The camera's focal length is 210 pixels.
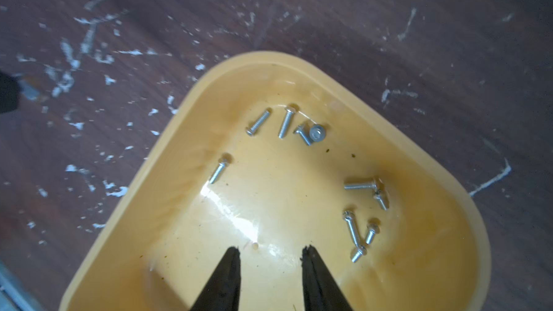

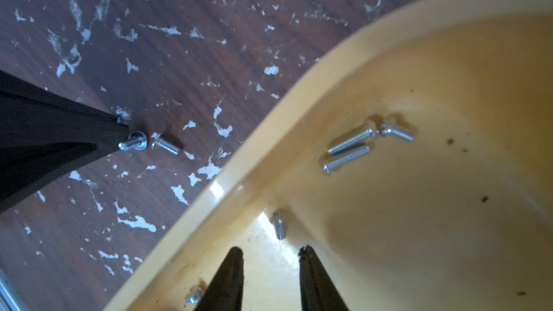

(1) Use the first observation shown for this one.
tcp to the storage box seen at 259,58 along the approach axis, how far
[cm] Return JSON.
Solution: {"result_cm": 4.6}
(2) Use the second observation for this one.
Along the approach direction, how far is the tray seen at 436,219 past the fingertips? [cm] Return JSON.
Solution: {"result_cm": 0.9}
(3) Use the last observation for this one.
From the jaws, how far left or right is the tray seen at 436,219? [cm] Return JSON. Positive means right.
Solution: {"right_cm": 7.7}
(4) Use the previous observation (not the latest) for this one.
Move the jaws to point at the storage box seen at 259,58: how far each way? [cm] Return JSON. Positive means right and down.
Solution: {"right_cm": -0.5, "down_cm": -7.7}
